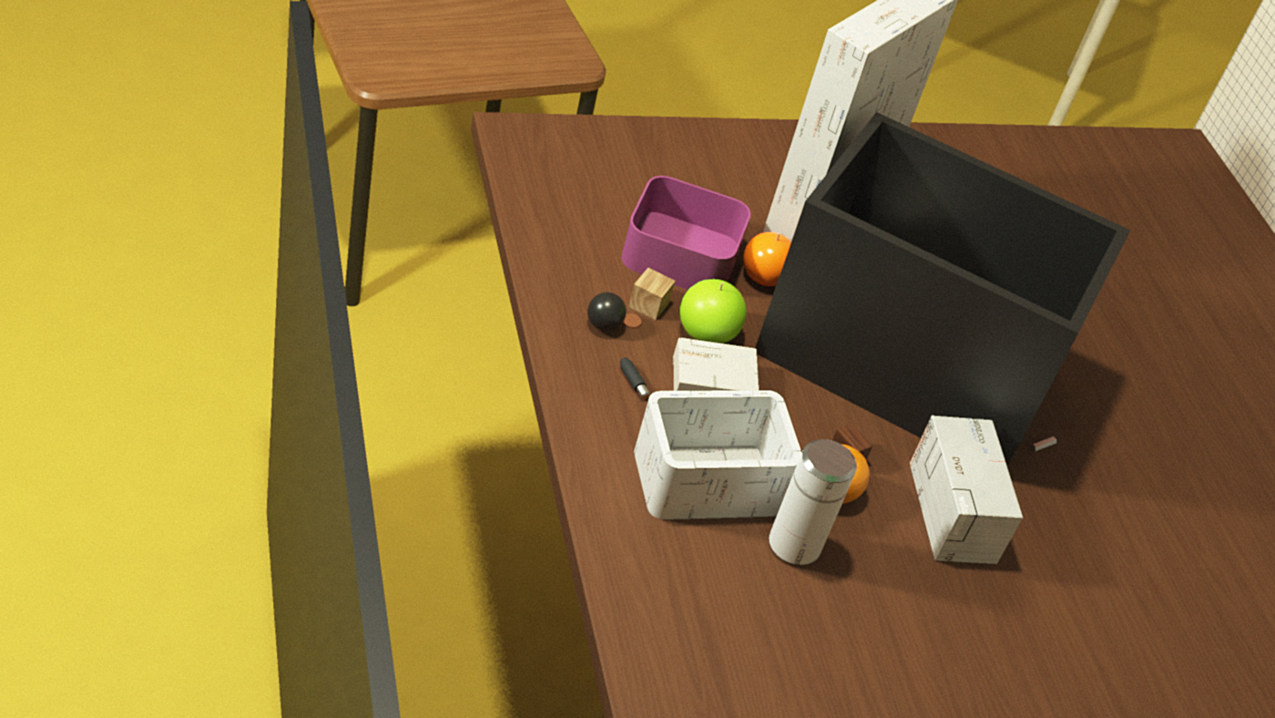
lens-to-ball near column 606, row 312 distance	1.73 m.
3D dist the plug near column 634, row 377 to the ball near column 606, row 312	0.08 m.
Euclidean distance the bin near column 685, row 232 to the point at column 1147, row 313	0.58 m.
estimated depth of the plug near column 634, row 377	1.70 m.
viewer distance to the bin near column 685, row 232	1.90 m.
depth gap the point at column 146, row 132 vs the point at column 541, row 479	0.42 m.
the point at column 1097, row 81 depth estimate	3.84 m.
